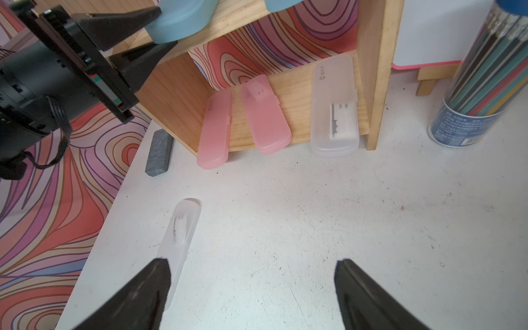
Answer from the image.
Input: Does the end effector need a leftward or rightward shift to align with the pink case at <266, 120>?
Output: right
Input: Given the gripper's current pointing direction, how far ahead of the fingertips is the pink case at <266, 120>, in cm? Number only.
Output: 32.5
